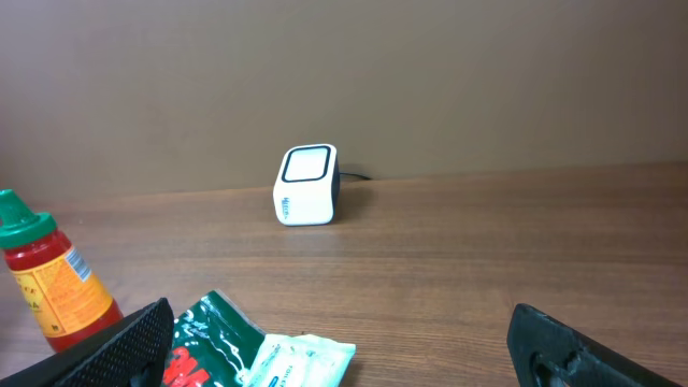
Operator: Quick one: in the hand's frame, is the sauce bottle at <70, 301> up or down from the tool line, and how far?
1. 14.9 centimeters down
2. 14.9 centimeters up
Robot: 1.
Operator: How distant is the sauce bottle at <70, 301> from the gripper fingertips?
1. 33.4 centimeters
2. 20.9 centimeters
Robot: 1.
